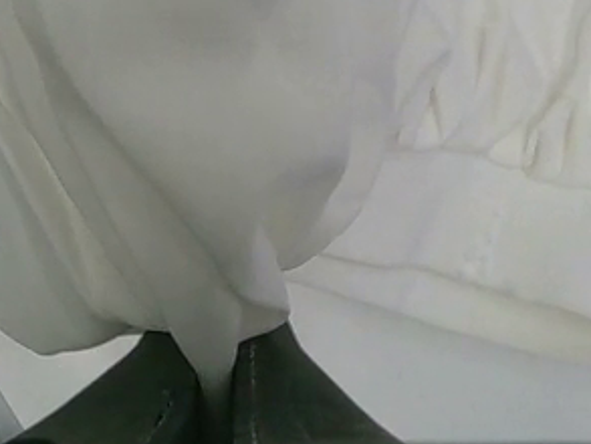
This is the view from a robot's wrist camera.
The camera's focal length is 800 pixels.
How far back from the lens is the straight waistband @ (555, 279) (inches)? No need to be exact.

10 in

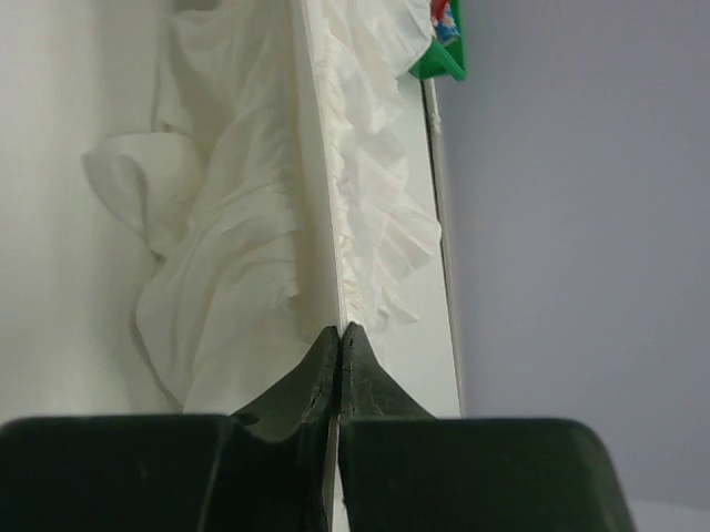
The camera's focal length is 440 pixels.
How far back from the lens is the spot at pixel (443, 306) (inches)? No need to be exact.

24 in

